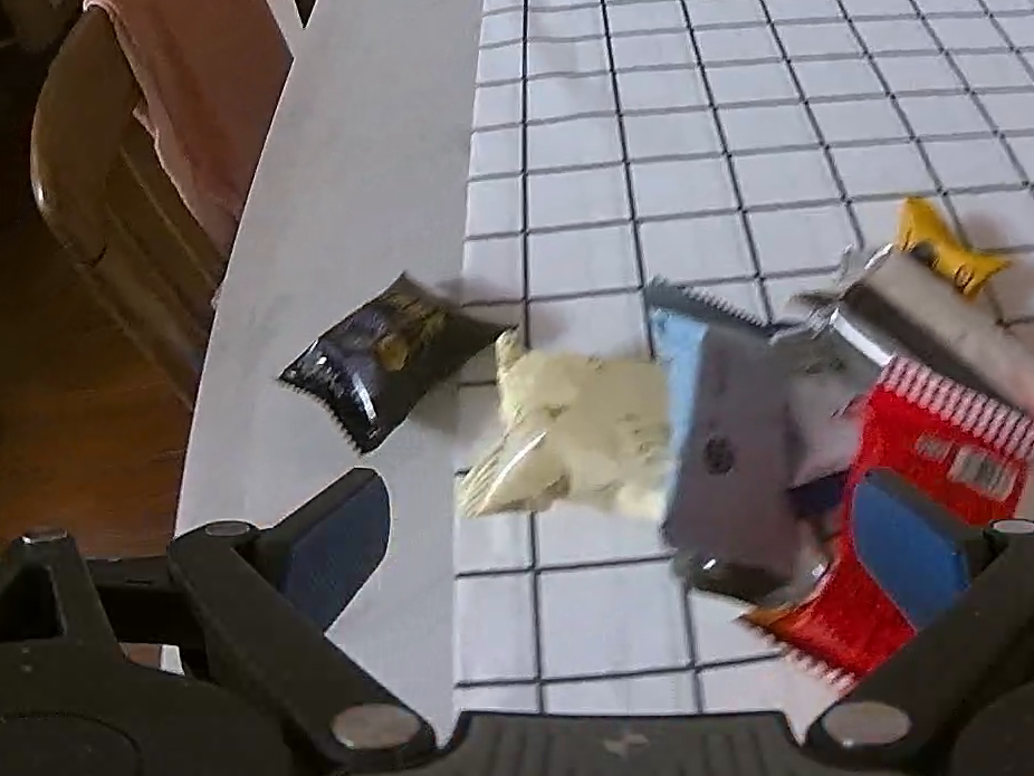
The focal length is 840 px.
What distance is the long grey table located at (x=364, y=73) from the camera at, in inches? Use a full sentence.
The camera sees the long grey table located at (x=364, y=73) at a depth of 18.4 in.

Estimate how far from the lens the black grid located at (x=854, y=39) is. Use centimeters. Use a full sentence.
The range from the camera to the black grid located at (x=854, y=39) is 45.6 cm.

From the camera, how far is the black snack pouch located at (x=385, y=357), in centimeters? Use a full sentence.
The estimated depth of the black snack pouch located at (x=385, y=357) from the camera is 28.9 cm.

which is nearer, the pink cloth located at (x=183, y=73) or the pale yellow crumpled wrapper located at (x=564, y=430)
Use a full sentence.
In the comparison between the pink cloth located at (x=183, y=73) and the pale yellow crumpled wrapper located at (x=564, y=430), the closer to the camera is the pale yellow crumpled wrapper.

